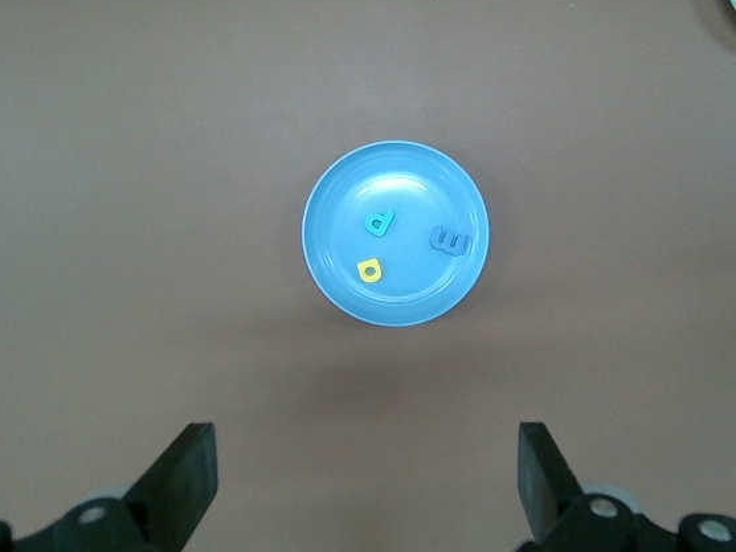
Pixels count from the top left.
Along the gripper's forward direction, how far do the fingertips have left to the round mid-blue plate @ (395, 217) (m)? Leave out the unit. 0.401
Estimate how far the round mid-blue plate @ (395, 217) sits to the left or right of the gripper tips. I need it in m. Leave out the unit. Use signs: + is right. +0.003
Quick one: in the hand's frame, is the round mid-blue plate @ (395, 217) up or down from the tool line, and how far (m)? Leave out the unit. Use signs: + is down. -0.052
